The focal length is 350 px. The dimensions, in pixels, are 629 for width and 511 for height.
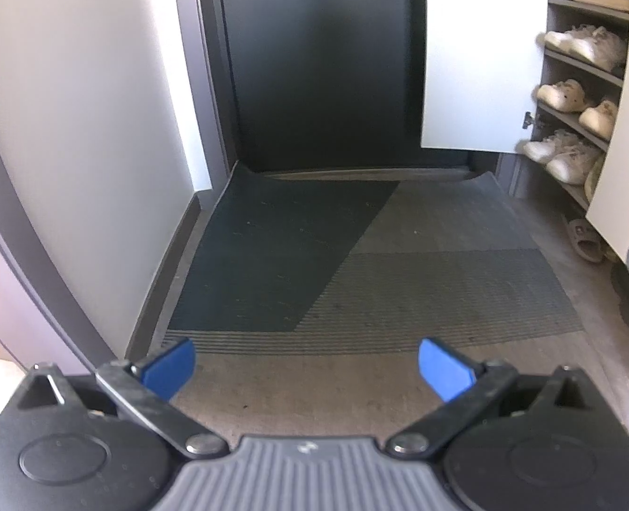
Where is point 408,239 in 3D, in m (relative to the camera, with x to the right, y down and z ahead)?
(0.265, -0.044, 0.963)

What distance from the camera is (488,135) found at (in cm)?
98.7

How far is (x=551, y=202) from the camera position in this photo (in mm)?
1111

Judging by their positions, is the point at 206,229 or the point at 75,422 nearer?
the point at 75,422

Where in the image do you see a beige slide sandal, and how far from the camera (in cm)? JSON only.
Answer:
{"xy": [588, 241], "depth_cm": 89.7}

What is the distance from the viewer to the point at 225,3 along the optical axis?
2.879ft

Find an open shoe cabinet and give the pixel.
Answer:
[585, 70]

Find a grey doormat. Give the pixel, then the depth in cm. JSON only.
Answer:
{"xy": [360, 268], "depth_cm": 88.3}

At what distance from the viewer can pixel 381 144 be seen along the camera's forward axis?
1.20 m

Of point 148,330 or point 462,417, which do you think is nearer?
point 462,417

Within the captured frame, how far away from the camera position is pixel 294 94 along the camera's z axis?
1.09 metres

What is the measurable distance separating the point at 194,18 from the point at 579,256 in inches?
53.11

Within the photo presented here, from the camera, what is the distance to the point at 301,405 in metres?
0.59

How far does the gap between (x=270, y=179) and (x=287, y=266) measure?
1.695 feet

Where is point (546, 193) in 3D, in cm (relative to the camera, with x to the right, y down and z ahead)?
(90.0, -24.6, 112.7)

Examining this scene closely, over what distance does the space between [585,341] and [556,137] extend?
0.64 m

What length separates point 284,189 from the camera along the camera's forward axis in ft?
4.01

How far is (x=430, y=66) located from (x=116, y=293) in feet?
3.22

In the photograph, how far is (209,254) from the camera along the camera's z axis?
0.96m

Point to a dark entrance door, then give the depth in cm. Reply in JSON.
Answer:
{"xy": [323, 56], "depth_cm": 100.6}

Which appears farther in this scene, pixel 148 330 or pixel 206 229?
pixel 206 229
